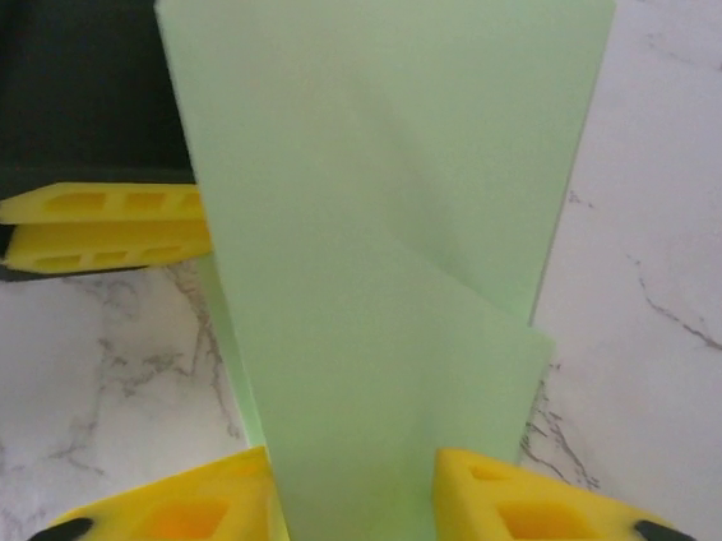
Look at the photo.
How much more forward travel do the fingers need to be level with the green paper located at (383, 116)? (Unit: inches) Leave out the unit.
2.6

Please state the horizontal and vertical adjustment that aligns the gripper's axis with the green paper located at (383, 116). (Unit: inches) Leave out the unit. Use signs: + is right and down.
0.2, -2.2

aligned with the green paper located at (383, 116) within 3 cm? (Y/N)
N

